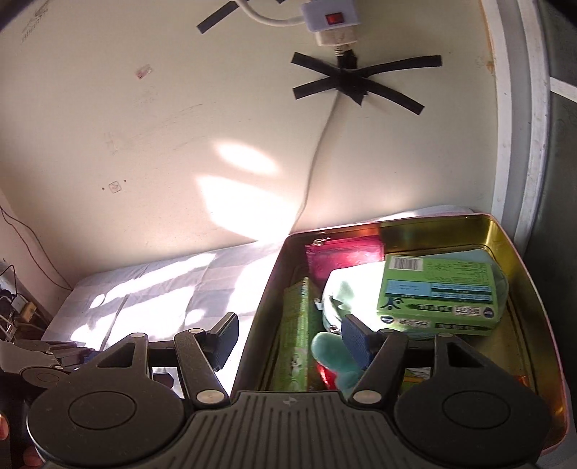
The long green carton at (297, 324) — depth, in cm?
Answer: 29.3
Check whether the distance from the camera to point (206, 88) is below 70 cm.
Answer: Yes.
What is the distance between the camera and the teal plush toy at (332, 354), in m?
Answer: 0.199
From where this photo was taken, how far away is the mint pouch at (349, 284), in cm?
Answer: 29.5
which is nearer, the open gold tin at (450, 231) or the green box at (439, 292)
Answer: green box
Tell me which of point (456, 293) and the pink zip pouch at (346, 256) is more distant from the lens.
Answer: pink zip pouch at (346, 256)
